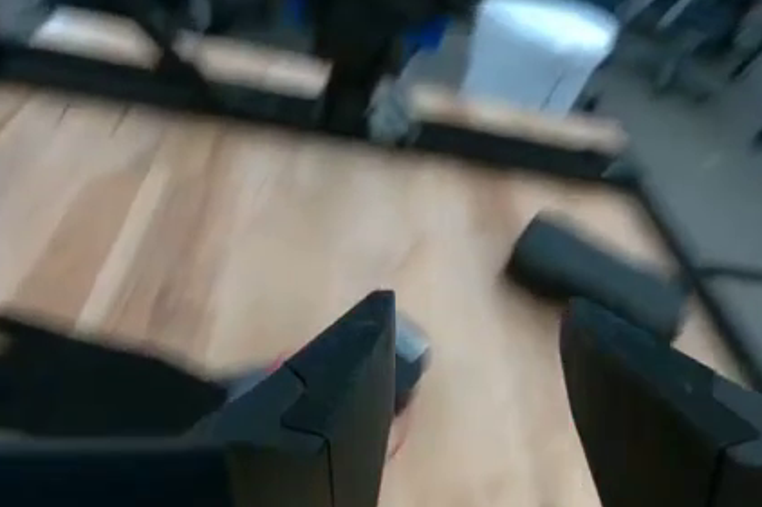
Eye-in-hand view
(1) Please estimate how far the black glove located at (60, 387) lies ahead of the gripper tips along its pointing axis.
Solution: about 18.8 centimeters
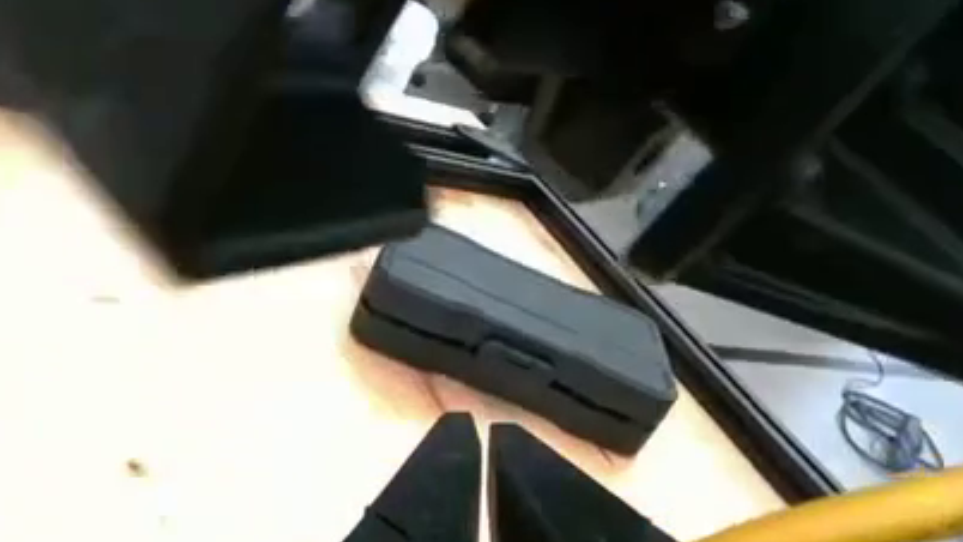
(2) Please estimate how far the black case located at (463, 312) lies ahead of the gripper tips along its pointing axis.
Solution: about 23.6 centimeters
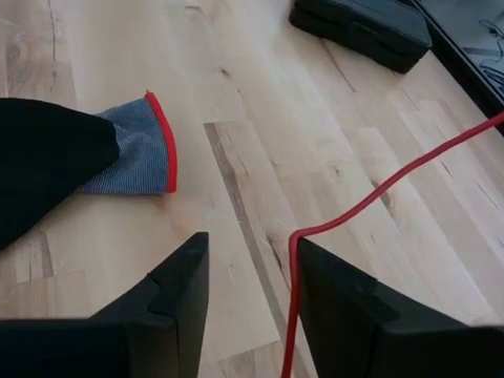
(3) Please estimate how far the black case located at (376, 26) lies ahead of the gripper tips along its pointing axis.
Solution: about 30.8 centimeters
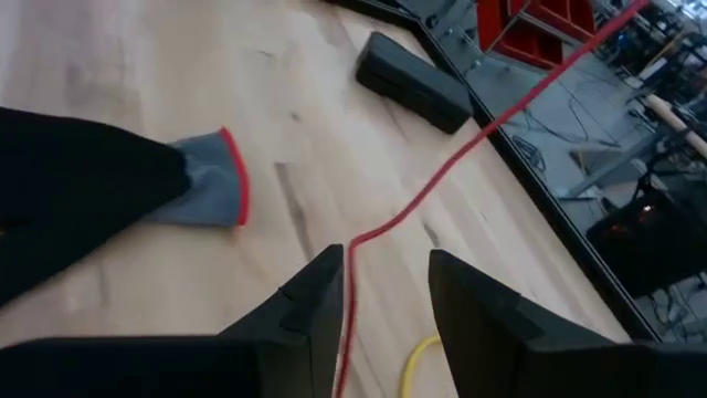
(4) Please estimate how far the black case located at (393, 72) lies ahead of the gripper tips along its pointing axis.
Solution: about 35.9 centimeters
